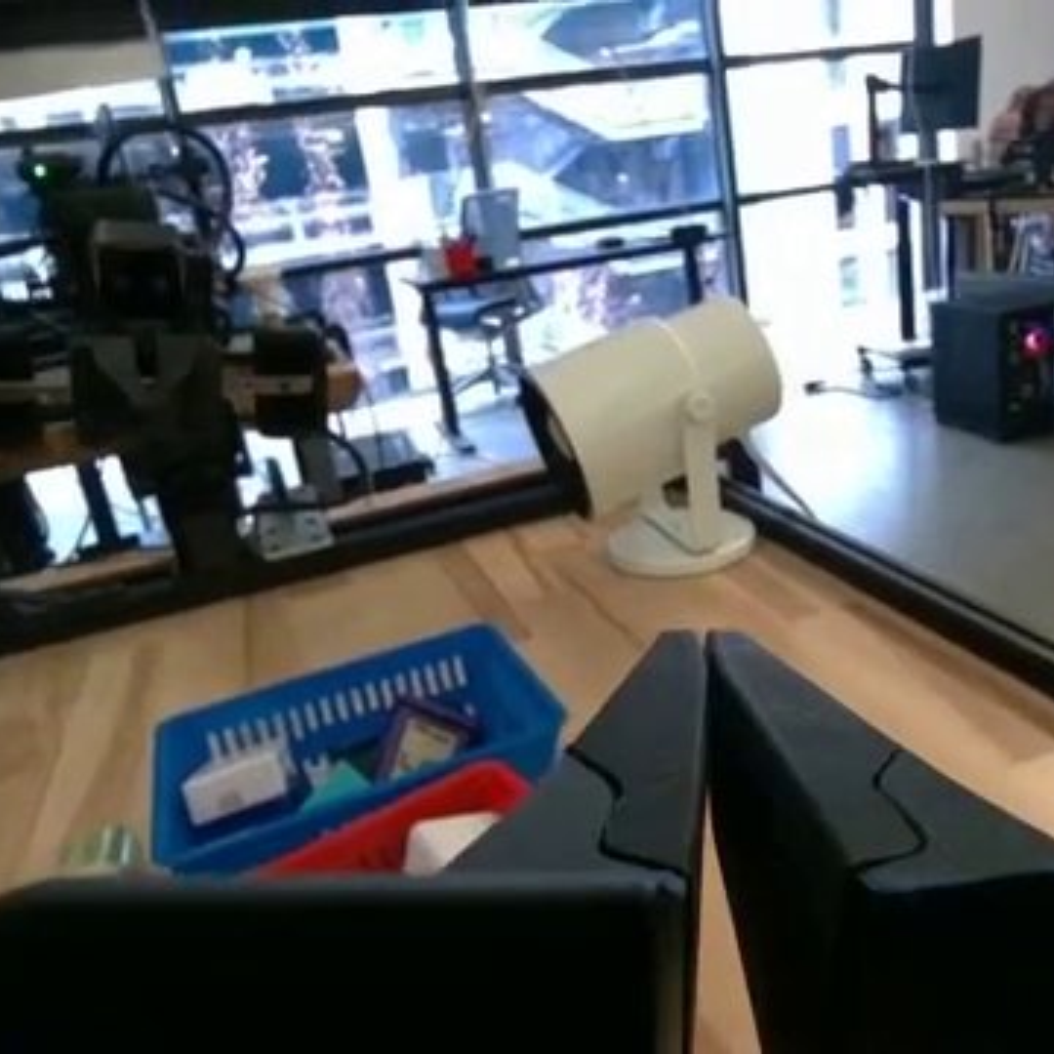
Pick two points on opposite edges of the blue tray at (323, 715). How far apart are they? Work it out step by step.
True span ≈ 15.6 cm
Edges: (154, 811), (548, 688)
Apparent span = √((548 - 154)² + (811 - 688)²) = 413 px
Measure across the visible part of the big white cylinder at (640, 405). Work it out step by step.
True span ≈ 15.5 cm
Edges: (555, 448), (764, 343)
Apparent span = √((764 - 555)² + (448 - 343)²) = 234 px
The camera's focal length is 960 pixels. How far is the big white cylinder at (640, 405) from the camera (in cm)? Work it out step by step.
Depth = focal length · true span / apparent span = 960 · 15.5 / 234 = 63.6 cm
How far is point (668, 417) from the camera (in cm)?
59.7
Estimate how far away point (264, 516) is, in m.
0.74
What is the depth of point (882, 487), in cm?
315.5
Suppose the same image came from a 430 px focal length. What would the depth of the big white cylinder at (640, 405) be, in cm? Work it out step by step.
Depth = focal length · true span / apparent span = 430 · 15.5 / 234 = 28.5 cm
